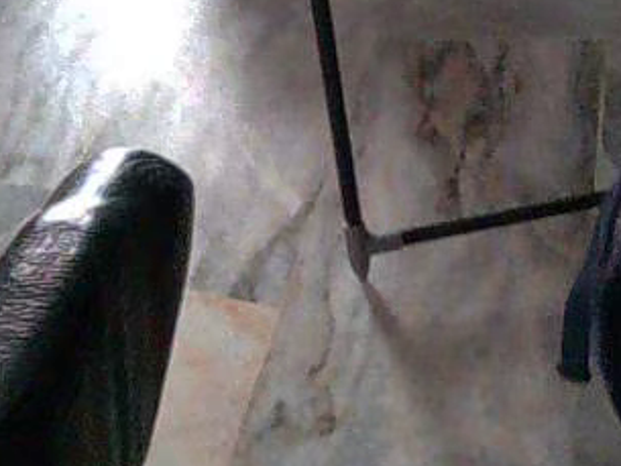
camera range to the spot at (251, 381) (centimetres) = 74.6
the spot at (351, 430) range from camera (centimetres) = 71.0
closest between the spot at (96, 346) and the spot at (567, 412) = spot at (96, 346)
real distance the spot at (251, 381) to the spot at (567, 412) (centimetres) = 27.2
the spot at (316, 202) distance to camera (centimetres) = 84.5
